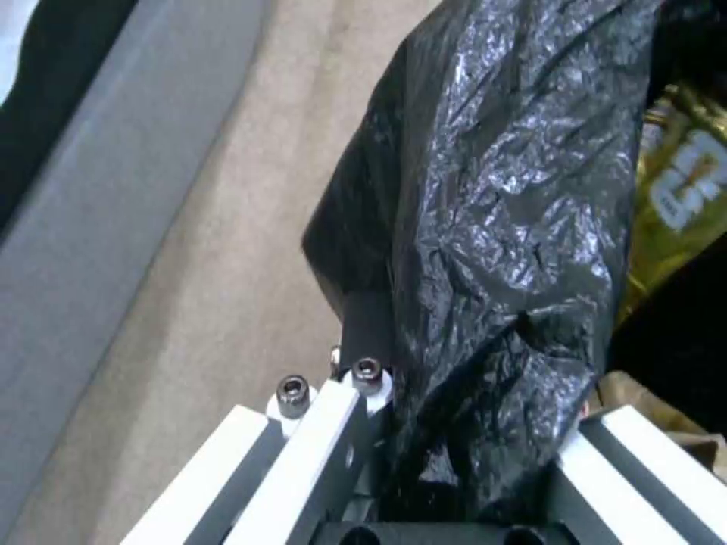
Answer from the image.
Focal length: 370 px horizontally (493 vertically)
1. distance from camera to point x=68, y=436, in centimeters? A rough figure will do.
approximately 44 centimeters
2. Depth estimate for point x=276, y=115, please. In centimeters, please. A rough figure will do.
approximately 62 centimeters
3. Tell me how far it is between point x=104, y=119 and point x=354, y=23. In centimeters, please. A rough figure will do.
approximately 47 centimeters
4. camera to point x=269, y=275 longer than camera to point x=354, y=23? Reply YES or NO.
NO
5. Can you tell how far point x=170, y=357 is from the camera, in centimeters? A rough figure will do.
approximately 47 centimeters
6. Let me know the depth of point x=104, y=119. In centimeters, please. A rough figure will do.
approximately 39 centimeters
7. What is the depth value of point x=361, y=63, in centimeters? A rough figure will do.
approximately 66 centimeters
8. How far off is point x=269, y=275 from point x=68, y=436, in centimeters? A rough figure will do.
approximately 27 centimeters
